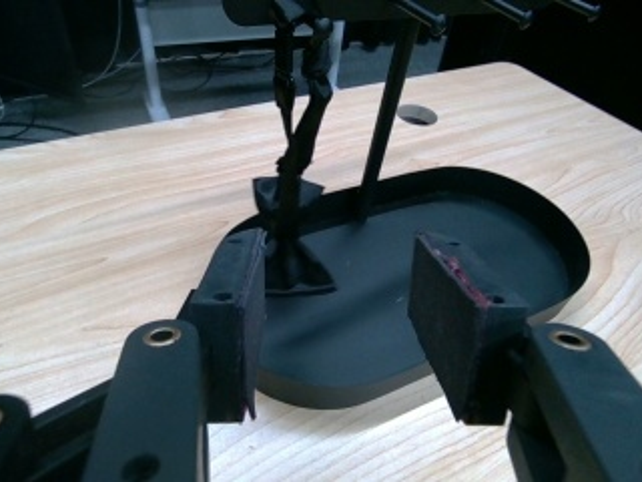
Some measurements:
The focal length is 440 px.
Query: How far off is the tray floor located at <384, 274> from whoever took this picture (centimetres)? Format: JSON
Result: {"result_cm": 33.6}
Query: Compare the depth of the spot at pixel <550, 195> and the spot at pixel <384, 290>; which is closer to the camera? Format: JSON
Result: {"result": "spot at pixel <384, 290>"}
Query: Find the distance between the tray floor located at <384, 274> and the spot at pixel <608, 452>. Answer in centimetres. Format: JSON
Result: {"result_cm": 28.7}
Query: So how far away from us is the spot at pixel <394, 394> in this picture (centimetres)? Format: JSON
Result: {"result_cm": 27.1}
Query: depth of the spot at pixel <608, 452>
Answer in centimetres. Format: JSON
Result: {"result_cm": 5.0}
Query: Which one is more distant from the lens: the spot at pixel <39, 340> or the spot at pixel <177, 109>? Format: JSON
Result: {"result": "spot at pixel <177, 109>"}
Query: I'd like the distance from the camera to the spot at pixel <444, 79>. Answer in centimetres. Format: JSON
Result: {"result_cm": 60.4}
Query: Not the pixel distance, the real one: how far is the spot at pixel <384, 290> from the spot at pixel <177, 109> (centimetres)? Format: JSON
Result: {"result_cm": 155.0}
